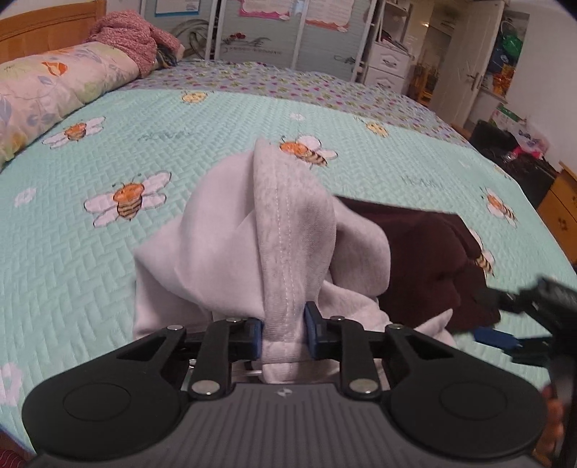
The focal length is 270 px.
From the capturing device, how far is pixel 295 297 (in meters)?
0.13

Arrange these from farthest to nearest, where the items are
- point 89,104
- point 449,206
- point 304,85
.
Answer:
point 304,85 > point 89,104 > point 449,206

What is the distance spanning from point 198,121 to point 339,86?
885 millimetres

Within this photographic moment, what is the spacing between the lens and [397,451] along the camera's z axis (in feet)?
0.12

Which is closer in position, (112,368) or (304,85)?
(112,368)

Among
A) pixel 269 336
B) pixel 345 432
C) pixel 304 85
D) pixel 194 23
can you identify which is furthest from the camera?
pixel 194 23

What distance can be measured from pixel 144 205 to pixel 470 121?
2.78 meters

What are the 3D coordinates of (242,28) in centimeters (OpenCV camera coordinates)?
(-33.8, -176.0, 165.1)

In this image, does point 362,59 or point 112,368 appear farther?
point 362,59

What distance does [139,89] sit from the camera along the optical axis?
737mm

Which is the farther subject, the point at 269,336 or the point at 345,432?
the point at 269,336

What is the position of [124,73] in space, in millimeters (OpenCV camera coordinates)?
(-621, -665, 748)

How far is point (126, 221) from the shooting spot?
31.3cm

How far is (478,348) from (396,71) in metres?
2.41

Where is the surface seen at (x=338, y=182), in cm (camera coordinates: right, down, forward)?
(9.6, -10.8, 45.7)

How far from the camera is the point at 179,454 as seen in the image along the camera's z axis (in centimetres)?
3.8

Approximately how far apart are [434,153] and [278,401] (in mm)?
872

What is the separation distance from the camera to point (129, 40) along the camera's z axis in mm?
754

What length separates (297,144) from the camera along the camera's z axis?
1.783ft

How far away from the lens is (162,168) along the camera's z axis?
0.41m

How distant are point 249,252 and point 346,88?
1301 mm

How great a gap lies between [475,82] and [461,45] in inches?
26.21

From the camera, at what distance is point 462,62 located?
1847 millimetres
